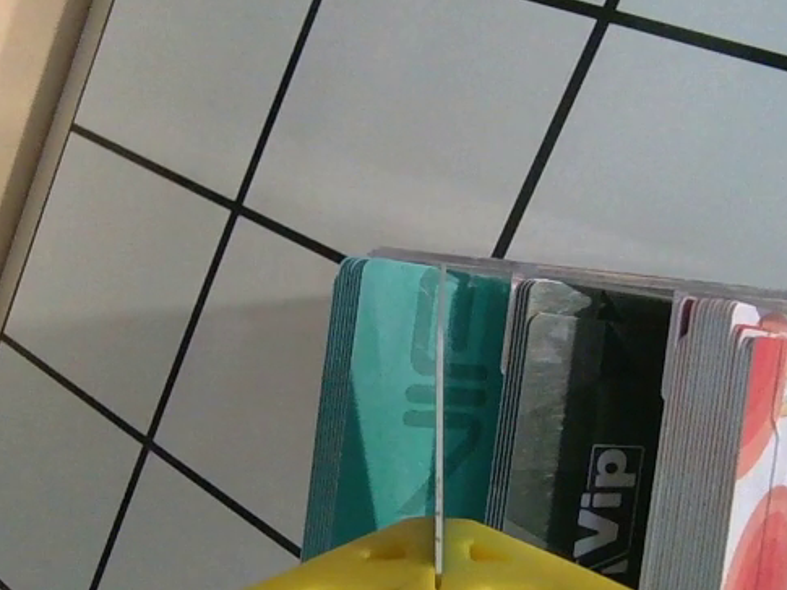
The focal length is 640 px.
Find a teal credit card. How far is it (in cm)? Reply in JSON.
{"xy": [372, 480], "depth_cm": 13.2}
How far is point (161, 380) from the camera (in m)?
0.25
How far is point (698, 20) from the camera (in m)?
0.18
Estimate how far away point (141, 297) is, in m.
0.26
